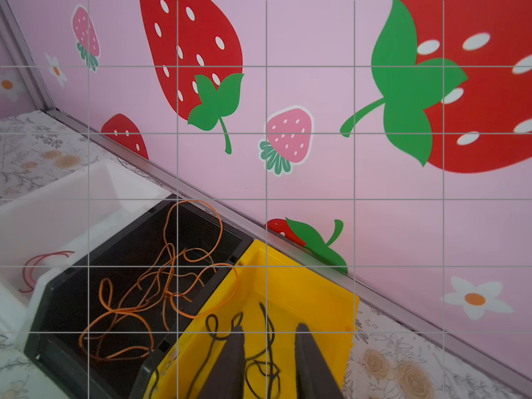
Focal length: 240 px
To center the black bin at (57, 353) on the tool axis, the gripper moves 175 millimetres to the left and 105 millimetres down.
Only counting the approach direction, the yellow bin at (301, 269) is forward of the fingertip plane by 127 millimetres.
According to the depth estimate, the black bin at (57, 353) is 196 millimetres from the camera.
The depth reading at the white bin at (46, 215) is 281 millimetres.
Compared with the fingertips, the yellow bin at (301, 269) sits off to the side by 35 millimetres to the right.
